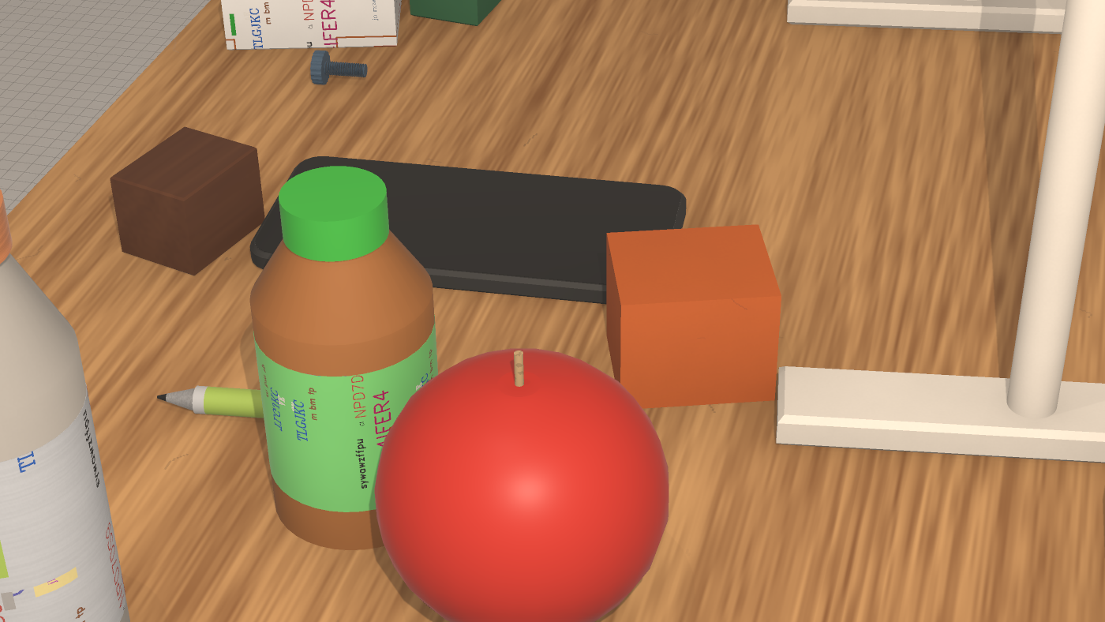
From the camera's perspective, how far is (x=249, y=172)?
71.5cm

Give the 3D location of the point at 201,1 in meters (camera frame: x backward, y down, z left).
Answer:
(-2.354, -0.376, 0.426)

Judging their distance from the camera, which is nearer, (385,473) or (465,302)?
(385,473)

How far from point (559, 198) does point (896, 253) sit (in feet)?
0.416

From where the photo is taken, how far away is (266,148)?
78.0cm

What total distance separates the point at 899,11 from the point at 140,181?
1.151 ft

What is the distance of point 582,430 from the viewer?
1.679 ft

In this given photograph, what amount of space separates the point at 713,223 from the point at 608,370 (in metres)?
0.101

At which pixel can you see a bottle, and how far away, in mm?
(337, 351), 539 mm

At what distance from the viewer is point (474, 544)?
0.505 meters

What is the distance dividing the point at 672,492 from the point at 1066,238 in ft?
0.463

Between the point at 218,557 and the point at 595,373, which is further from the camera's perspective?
the point at 218,557

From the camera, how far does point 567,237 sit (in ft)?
2.319

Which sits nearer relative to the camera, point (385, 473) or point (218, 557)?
point (385, 473)

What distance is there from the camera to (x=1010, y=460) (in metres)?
0.611

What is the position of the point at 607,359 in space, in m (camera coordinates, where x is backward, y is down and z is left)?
(-0.659, 0.016, -0.019)

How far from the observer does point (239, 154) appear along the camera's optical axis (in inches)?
27.98

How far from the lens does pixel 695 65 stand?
2.738ft

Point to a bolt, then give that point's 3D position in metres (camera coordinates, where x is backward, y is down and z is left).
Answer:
(332,68), at (-0.819, -0.103, 0.093)
